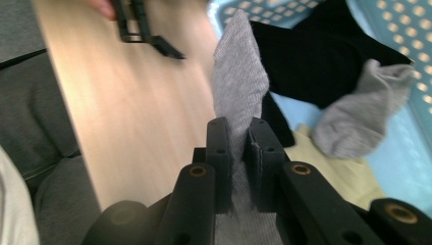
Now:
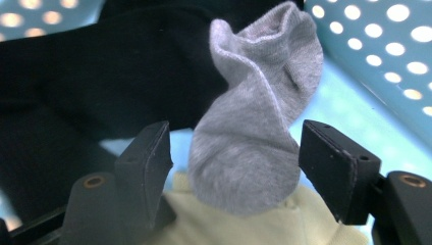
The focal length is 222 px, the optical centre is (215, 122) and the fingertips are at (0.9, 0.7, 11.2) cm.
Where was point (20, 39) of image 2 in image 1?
[258, 22]
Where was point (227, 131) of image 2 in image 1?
[352, 112]
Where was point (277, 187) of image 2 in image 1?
[360, 150]
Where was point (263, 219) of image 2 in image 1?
[342, 163]
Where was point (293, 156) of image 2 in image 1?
[381, 136]
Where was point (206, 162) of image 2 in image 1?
[327, 124]
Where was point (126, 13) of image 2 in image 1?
[314, 32]
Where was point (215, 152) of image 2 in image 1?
[335, 121]
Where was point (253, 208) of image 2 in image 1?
[342, 155]
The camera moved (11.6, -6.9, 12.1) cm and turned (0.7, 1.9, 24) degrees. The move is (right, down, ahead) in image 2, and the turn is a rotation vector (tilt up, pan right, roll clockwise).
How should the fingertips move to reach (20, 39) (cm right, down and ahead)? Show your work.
Match in image 1: (258, 22)
Lens distortion: small
Without the rotation = (258, 22) rotated by (-0.7, -1.9, -24) degrees = (207, 18)
Parallax in x = 207 - 20 = 187 px
Pixels from centre = 207 - 215 = -8 px
Depth = (focal length × move right - pixels from centre × move ahead) / parallax = (222 × 11.6 - (-8) × 12.1) / 187 = (2575.2 - (-96.8)) / 187 = 2672 / 187 = 14.3 cm
Right of the camera = (x - centre x) × depth / focal length = (20 - 215) × 14.3 / 222 = -12.6 cm
Down from the camera = (y - centre y) × depth / focal length = (39 - 122) × 14.3 / 222 = -5.3 cm
From the fingertips = (right, down, depth) - fingertips = (-12.6, -5.3, 14.3) - (0.9, 0.7, 11.2) = (-13.5, -6.0, 3.1) cm
Between the fingers? no
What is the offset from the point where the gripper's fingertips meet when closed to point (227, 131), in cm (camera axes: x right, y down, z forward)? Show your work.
Match in image 1: (352, 112)
Lens distortion: small
Without the rotation = (352, 112) rotated by (-0.7, -1.9, -24) degrees = (327, 63)
Parallax in x = 327 - 227 = 100 px
Pixels from centre = 327 - 215 = 112 px
Depth = (focal length × move right - pixels from centre × move ahead) / parallax = (222 × 11.6 - 112 × 12.1) / 100 = (2575.2 - 1355.2) / 100 = 1220 / 100 = 12.2 cm
Right of the camera = (x - centre x) × depth / focal length = (227 - 215) × 12.2 / 222 = 0.7 cm
Down from the camera = (y - centre y) × depth / focal length = (131 - 122) × 12.2 / 222 = 0.5 cm
From the fingertips = (right, down, depth) - fingertips = (0.7, 0.5, 12.2) - (0.9, 0.7, 11.2) = (-0.2, -0.2, 1.0) cm
Between the fingers? maybe
